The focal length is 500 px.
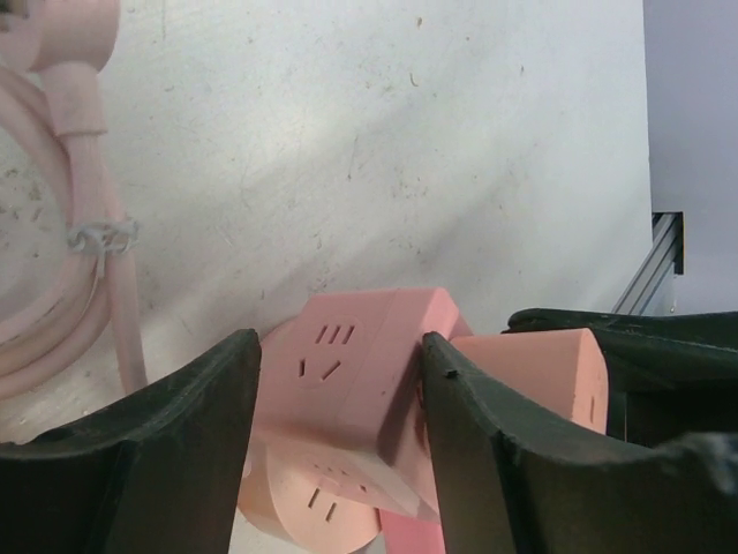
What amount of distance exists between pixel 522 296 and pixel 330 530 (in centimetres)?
24.3

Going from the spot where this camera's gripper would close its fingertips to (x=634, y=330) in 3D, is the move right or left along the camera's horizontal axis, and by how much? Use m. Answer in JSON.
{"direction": "right", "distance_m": 0.089}

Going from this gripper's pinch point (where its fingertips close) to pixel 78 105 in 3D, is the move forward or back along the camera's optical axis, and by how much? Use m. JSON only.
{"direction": "back", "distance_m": 0.042}

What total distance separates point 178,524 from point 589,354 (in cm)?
11.0

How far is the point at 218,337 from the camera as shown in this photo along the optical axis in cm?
20.2

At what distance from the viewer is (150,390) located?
0.315 ft

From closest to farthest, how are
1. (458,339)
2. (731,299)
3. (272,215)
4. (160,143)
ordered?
(458,339) → (160,143) → (272,215) → (731,299)

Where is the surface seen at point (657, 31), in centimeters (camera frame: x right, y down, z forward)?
(30.0, -25.5, 52.5)

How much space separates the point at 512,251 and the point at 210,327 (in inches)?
9.24

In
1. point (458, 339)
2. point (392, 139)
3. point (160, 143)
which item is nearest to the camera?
point (458, 339)

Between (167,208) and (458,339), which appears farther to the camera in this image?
(167,208)

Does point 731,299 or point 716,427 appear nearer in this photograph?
point 716,427

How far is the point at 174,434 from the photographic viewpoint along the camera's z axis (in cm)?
8.3

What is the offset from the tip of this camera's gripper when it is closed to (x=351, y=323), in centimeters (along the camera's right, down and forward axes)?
(0.4, -0.4, 1.0)

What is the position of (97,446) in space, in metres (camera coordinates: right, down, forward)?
(-0.037, 0.023, 0.065)

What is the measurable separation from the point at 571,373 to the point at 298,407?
0.076 meters

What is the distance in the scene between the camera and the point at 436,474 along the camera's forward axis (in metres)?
0.117

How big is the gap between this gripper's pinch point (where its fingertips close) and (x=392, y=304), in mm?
21

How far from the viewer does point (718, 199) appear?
1.928ft

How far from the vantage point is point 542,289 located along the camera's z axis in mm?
403

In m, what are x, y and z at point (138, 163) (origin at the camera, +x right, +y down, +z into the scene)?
(-0.079, -0.039, 0.169)

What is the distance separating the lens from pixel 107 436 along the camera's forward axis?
0.072 metres

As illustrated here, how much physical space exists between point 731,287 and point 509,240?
0.460 m

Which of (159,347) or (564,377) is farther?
(159,347)

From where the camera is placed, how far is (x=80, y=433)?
2.90 inches

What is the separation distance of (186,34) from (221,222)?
0.068 m

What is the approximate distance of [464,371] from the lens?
0.107 meters
